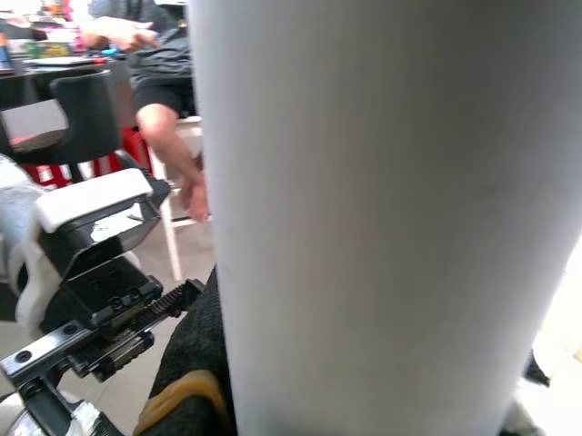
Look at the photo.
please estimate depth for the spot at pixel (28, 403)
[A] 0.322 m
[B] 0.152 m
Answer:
[B]
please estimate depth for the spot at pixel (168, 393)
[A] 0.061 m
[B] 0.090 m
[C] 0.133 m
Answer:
[A]
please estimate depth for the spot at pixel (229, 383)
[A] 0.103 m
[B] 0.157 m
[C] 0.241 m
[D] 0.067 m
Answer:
[D]
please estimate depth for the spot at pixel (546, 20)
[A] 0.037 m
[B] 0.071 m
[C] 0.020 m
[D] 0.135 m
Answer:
[A]
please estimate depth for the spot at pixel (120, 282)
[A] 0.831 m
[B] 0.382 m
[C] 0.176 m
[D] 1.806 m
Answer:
[C]
